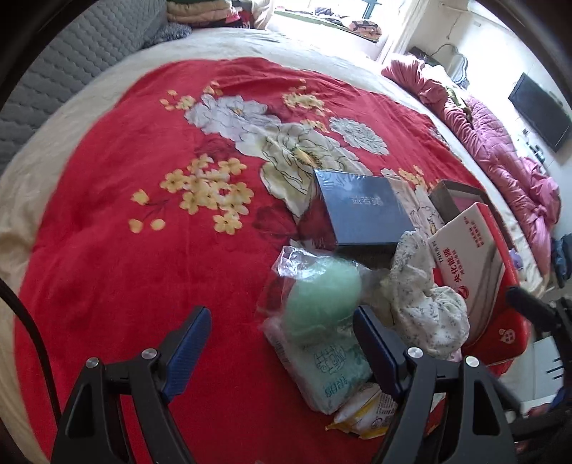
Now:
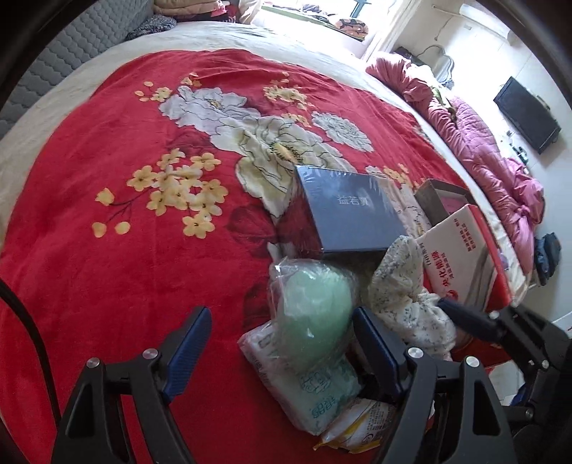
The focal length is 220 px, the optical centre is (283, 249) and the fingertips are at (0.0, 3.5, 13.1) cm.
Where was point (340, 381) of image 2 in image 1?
[352, 363]
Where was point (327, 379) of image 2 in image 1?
[340, 361]
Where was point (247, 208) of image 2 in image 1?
[272, 208]
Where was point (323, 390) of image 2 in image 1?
[336, 371]
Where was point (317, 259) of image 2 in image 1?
[331, 252]
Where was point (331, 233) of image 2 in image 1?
[345, 230]
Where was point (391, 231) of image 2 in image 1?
[402, 228]
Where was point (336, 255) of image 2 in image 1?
[349, 249]
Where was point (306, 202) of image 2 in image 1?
[323, 202]
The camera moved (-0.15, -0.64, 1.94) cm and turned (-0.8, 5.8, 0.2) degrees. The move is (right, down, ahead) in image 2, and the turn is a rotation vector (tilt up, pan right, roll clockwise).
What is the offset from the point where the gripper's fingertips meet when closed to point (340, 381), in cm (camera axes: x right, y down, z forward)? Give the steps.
Match in image 1: (352, 363)
Lens distortion: too large to triangulate
Depth ~ 11.9 cm
Right of the camera ~ 3.6 cm
Down from the camera ~ 8.4 cm
From the fingertips = (right, down, depth) - fingertips = (3.6, 8.4, 11.9) - (0.0, 3.5, 13.1) = (3.6, 4.9, -1.2) cm
If I closed now, would that point be between the fingertips? no
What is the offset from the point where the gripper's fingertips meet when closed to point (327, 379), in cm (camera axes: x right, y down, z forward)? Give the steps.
Match in image 1: (340, 361)
Lens distortion: too large to triangulate
Depth ~ 11.7 cm
Right of the camera ~ 2.7 cm
Down from the camera ~ 8.1 cm
From the fingertips = (right, down, depth) - fingertips = (2.7, 8.1, 11.7) - (0.0, 3.5, 13.1) = (2.7, 4.6, -1.4) cm
If I closed now, would that point be between the fingertips? no
